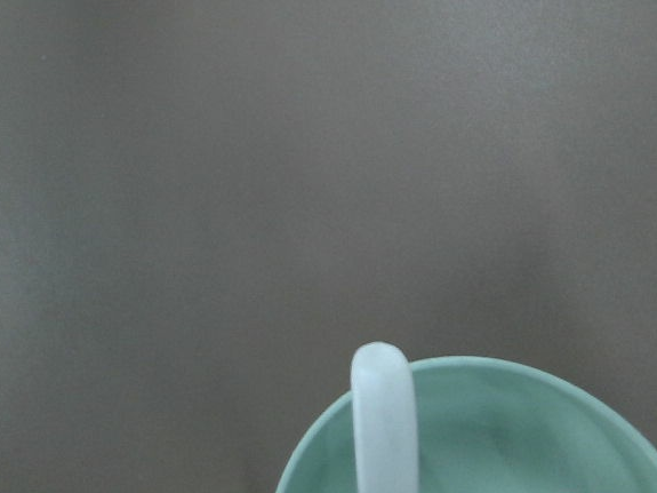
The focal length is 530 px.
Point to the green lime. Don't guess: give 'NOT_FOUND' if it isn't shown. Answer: NOT_FOUND
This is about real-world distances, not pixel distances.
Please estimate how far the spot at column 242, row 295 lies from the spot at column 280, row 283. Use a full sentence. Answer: The straight-line distance between the spot at column 242, row 295 and the spot at column 280, row 283 is 2.0 cm.
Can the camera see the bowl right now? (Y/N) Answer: Y.
